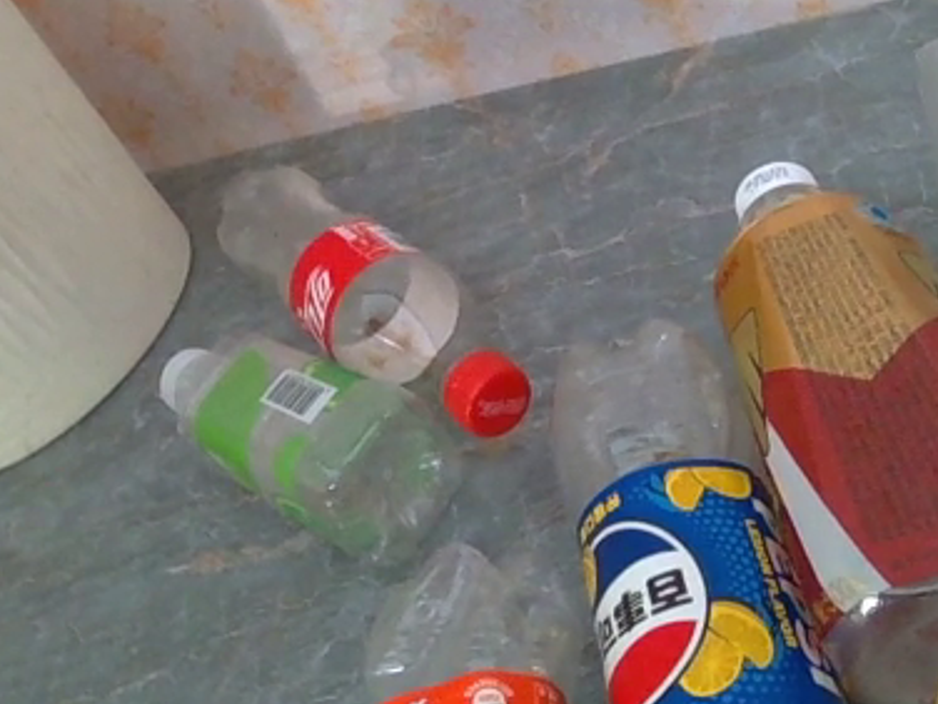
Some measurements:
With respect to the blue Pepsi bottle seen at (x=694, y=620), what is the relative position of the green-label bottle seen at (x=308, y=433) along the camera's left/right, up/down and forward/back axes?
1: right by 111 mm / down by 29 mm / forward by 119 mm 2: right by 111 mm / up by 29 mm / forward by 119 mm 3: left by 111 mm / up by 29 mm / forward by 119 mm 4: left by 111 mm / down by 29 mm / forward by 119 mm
3

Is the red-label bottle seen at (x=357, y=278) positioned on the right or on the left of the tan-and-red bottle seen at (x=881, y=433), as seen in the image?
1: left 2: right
1

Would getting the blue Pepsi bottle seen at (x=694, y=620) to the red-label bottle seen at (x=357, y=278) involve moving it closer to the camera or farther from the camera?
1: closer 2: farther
2

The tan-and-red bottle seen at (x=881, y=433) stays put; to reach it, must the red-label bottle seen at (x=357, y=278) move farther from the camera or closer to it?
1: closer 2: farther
1

